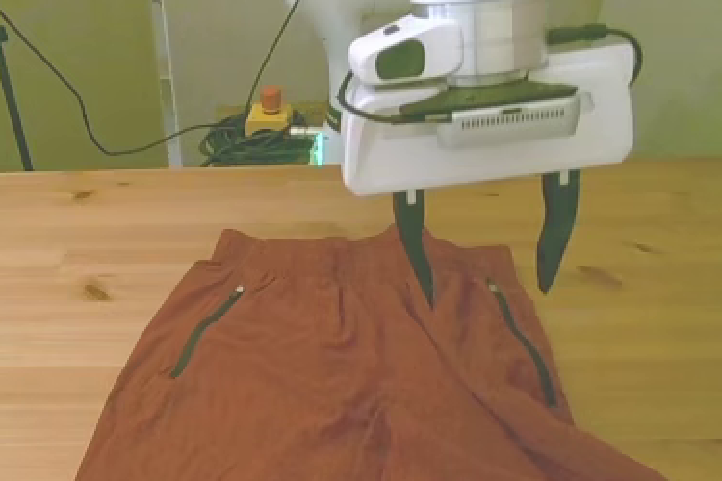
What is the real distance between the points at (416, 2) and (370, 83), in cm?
5.7
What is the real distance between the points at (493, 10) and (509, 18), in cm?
1.1
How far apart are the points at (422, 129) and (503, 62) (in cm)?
6.9
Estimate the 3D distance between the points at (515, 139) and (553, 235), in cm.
8.1
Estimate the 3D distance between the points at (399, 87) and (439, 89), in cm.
3.2
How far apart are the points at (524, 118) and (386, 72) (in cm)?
10.3
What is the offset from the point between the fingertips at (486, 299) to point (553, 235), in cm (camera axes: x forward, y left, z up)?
-3.1, -3.8, 4.8
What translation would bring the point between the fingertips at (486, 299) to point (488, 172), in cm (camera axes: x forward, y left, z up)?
-5.5, 1.6, 9.1
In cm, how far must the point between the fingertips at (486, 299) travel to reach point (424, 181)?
11.5
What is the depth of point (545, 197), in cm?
52.7
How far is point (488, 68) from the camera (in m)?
0.463
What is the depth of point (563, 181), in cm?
52.3
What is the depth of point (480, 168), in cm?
51.3
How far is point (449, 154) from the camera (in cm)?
51.0
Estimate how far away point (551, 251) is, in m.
0.542
